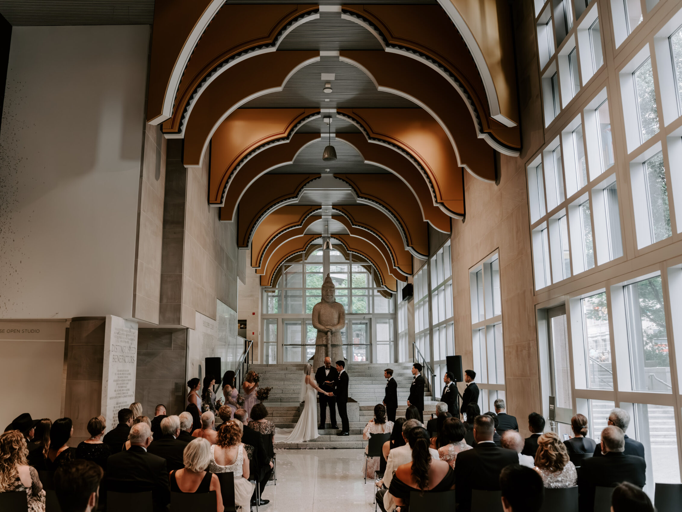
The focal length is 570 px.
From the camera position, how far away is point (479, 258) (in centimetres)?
1076

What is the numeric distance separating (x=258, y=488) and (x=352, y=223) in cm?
1376

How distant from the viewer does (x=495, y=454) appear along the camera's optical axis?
3.64 metres

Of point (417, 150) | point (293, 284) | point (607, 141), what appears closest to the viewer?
point (607, 141)

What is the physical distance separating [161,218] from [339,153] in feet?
21.3

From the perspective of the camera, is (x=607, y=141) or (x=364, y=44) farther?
(x=364, y=44)

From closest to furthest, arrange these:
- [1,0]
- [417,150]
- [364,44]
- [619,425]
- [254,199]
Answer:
[619,425] < [1,0] < [364,44] < [417,150] < [254,199]

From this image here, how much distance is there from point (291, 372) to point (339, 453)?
285 inches

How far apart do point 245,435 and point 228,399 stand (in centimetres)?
296

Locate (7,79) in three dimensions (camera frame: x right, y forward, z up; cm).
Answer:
(-488, 831, 258)

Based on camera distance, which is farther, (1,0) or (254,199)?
(254,199)

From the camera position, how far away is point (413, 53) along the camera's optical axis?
340 inches

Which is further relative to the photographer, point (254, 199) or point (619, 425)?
point (254, 199)

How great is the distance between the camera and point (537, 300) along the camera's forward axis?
778 centimetres

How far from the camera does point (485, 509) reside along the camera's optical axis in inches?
137

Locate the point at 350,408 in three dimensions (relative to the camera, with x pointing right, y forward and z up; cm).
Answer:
(20, 1204, -321)

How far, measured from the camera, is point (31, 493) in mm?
3316

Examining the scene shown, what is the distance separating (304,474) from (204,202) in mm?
6024

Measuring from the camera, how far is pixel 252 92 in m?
10.1

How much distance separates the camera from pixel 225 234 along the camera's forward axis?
47.8ft

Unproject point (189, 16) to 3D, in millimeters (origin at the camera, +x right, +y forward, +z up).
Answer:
(-2056, 7745, 3246)

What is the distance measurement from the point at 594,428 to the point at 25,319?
24.2 ft

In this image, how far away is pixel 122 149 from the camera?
8.21 meters
